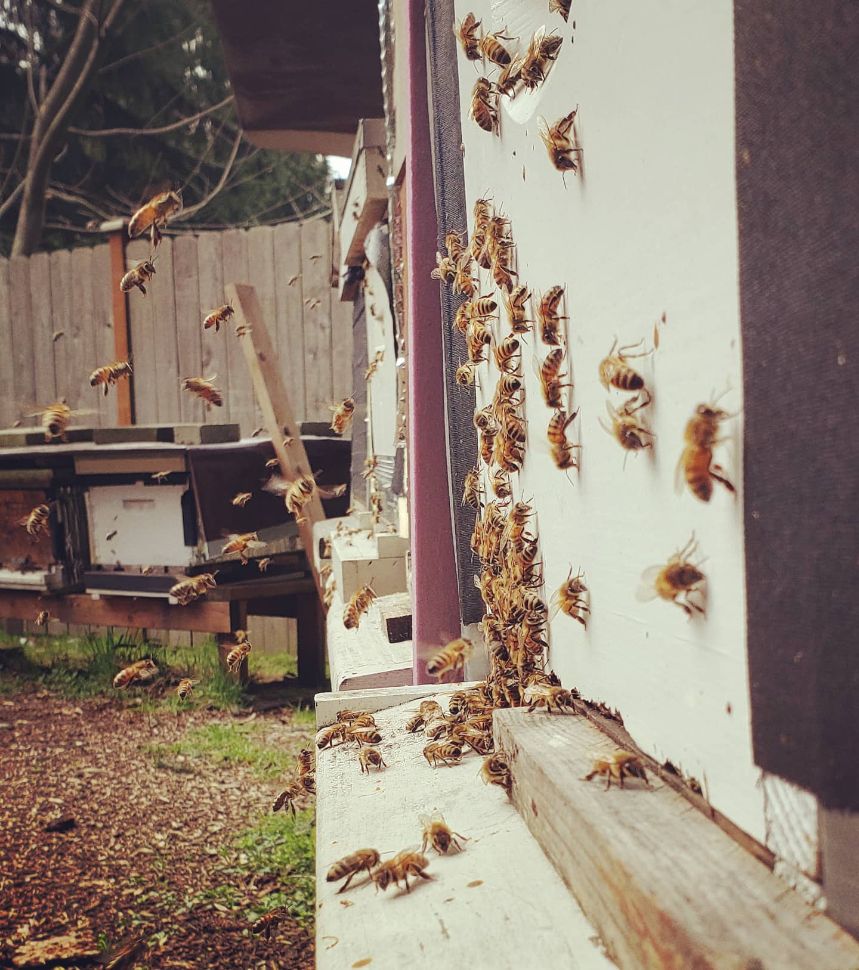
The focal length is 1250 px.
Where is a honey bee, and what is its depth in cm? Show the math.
Position in the image: (702, 453)
Edge pixels: (698, 498), (707, 405)
Size in the image = sqrt((707 - 698)^2 + (498 - 405)^2) = 93 px
Physical size: about 1.3 cm
Distance = focal length * physical size / size in the image = 1250 * 1.3 / 93 = 17.5 cm
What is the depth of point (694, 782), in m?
0.179
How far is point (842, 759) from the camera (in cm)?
16.7
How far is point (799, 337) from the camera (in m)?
0.167
